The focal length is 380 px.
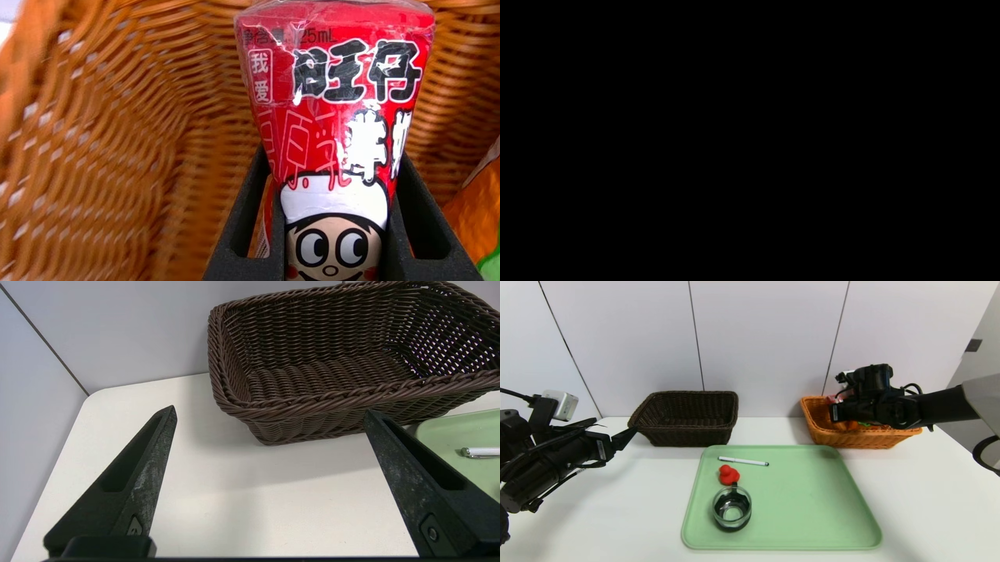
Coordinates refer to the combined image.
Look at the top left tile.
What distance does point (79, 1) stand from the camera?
0.134 metres

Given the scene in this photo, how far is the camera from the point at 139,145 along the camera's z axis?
171mm

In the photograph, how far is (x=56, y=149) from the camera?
0.430ft

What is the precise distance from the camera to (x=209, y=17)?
155 mm

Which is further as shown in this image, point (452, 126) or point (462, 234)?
point (452, 126)

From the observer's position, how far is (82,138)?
14.1cm

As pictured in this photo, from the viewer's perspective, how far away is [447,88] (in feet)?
0.513

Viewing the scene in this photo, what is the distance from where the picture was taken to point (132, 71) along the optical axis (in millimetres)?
158

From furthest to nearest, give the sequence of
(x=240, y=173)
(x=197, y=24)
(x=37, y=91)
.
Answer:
(x=240, y=173) → (x=197, y=24) → (x=37, y=91)

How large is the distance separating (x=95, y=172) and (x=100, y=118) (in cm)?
2.0

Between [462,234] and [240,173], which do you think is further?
[240,173]

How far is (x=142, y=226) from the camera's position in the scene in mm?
173

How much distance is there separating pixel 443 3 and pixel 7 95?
143mm

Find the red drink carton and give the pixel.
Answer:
(335,79)

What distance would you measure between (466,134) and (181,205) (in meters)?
0.141

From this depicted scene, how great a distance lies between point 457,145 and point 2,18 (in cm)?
25.8

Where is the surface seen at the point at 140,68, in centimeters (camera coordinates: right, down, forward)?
(-4.4, -2.9, 16.1)

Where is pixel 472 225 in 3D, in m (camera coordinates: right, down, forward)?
(0.085, 0.032, 0.133)
